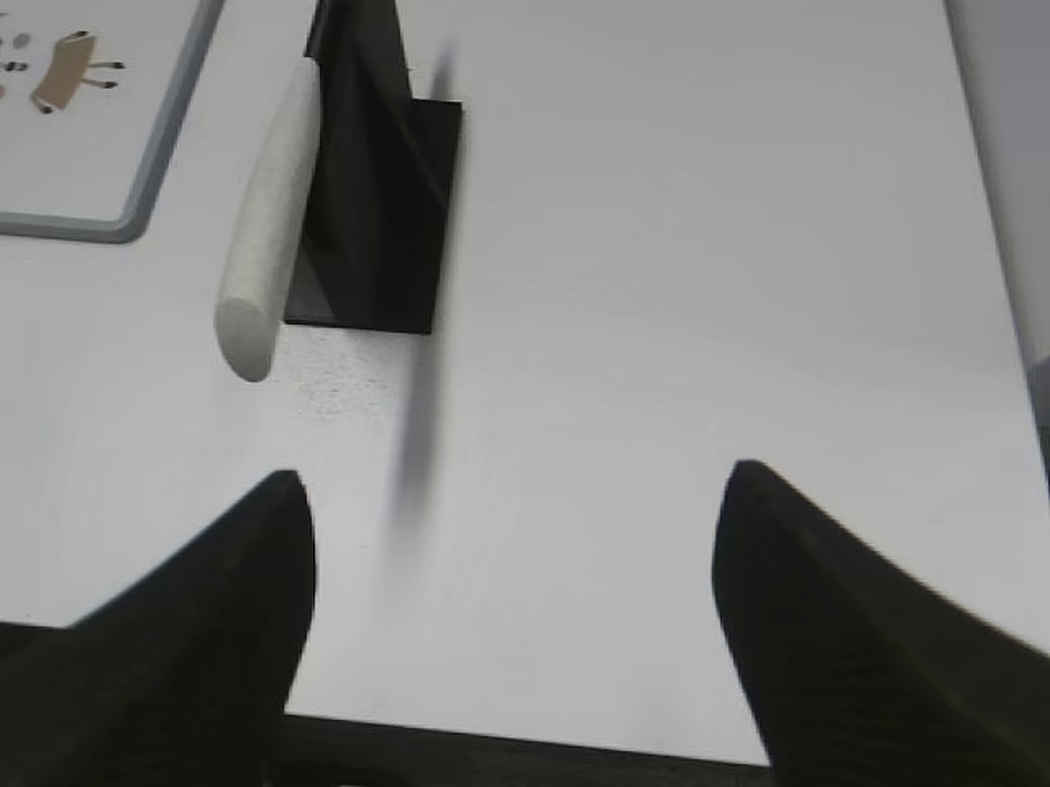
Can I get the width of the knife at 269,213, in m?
0.021 metres
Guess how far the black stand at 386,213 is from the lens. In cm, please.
42.3 centimetres
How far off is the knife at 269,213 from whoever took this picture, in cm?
27.9 centimetres
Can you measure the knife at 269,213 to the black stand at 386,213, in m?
0.148 metres
